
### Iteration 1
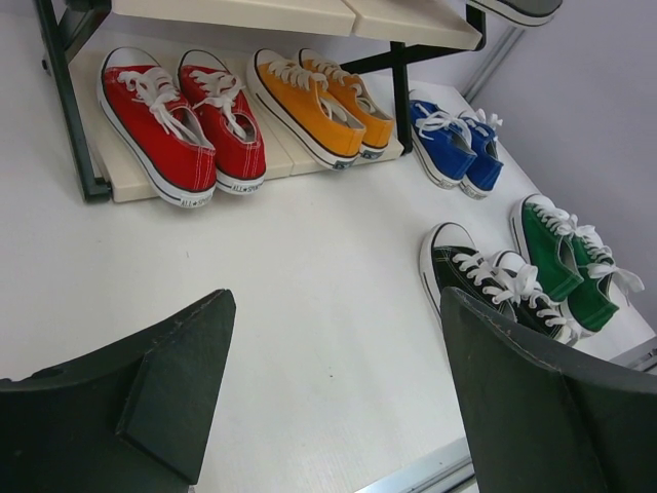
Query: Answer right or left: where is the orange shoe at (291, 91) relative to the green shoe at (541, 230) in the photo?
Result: left
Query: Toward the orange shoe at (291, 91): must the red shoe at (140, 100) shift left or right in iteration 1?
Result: right

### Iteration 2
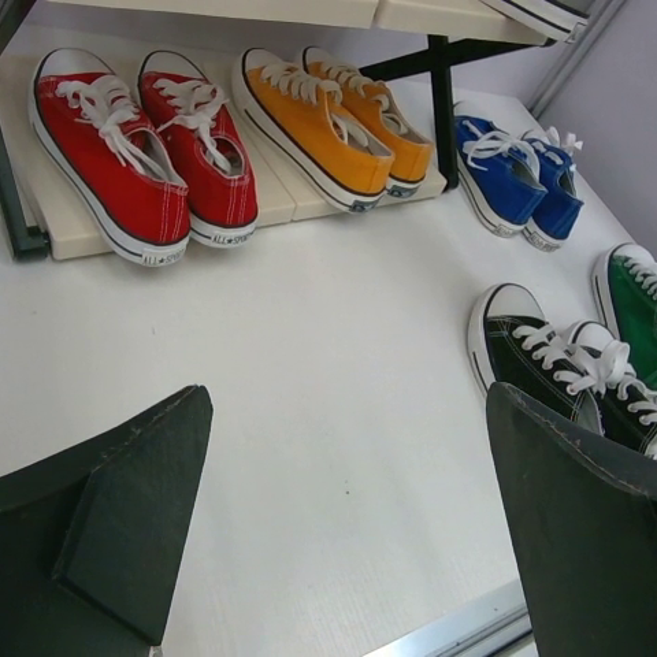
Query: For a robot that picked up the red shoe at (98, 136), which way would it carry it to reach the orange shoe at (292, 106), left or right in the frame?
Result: right
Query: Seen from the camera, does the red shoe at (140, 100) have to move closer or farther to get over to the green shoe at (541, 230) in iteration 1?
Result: farther
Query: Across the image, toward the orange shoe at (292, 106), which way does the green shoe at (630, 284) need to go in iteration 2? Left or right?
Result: left
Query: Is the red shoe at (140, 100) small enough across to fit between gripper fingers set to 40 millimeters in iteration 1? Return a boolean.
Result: False
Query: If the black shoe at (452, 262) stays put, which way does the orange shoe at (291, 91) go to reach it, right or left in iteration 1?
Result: right
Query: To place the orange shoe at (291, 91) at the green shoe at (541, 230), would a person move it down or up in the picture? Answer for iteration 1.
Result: down
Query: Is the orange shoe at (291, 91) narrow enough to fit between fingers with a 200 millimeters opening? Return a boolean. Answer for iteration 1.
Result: True
